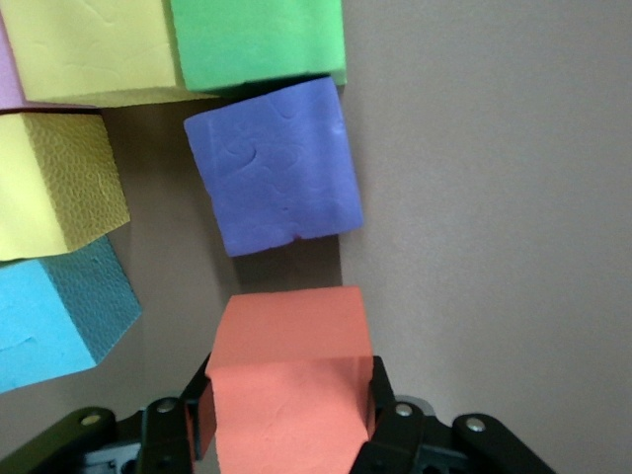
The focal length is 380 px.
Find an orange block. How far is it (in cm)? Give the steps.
Pixel: (290, 365)
Edge pixels: (211, 380), (369, 380)
Size in pixels = 369 - 211 = 158 px
Actual size ≈ 5.7 cm
Distance = focal length · actual size / size in pixels = 380 · 5.7 / 158 = 13.7 cm
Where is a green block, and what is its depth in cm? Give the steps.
Pixel: (235, 43)
Edge pixels: (178, 46), (344, 46)
Size in pixels = 344 - 178 = 166 px
Actual size ≈ 6.0 cm
Distance = focal length · actual size / size in pixels = 380 · 6.0 / 166 = 13.7 cm
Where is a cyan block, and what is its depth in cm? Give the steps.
Pixel: (69, 305)
Edge pixels: (46, 257), (76, 371)
Size in pixels = √((76 - 46)² + (371 - 257)²) = 118 px
Actual size ≈ 5.7 cm
Distance = focal length · actual size / size in pixels = 380 · 5.7 / 118 = 18.4 cm
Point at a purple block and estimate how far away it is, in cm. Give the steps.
Pixel: (273, 157)
Edge pixels: (257, 97), (293, 239)
Size in pixels = √((293 - 257)² + (239 - 97)²) = 146 px
Actual size ≈ 5.6 cm
Distance = focal length · actual size / size in pixels = 380 · 5.6 / 146 = 14.6 cm
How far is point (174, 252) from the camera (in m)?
0.225
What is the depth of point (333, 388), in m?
0.139
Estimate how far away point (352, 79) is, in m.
0.191
